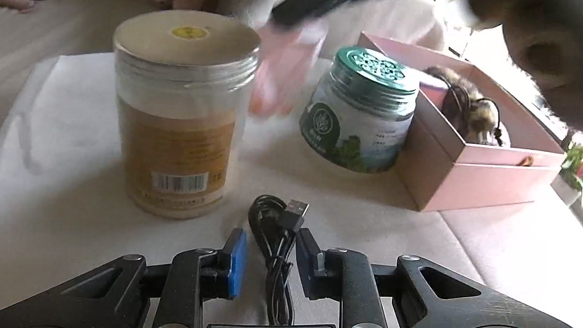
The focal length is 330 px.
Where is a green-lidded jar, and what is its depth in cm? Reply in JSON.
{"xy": [361, 116], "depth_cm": 21.4}
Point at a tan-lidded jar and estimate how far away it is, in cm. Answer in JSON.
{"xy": [180, 112], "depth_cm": 14.2}
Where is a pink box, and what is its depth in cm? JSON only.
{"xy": [484, 169], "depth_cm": 21.8}
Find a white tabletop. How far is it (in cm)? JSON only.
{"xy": [48, 200], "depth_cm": 17.4}
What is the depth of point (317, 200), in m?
0.227
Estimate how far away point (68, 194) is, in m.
0.182
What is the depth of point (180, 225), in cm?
18.8
